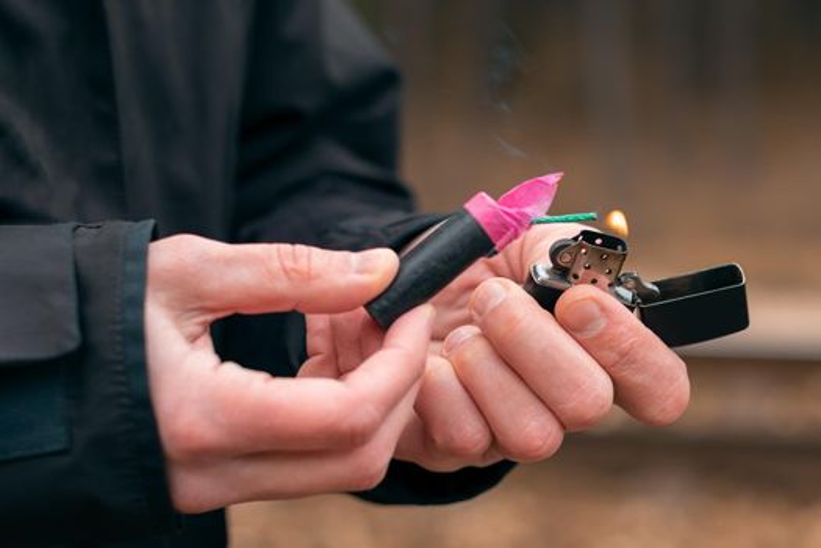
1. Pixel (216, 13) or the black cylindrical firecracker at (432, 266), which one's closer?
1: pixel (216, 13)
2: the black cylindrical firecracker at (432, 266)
2
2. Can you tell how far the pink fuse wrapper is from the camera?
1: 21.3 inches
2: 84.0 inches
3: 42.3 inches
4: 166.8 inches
1
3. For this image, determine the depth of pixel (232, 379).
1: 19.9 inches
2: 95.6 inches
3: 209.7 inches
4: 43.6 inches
1
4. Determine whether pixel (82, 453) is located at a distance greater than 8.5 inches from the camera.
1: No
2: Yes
2
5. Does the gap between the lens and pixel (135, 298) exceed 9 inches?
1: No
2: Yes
2
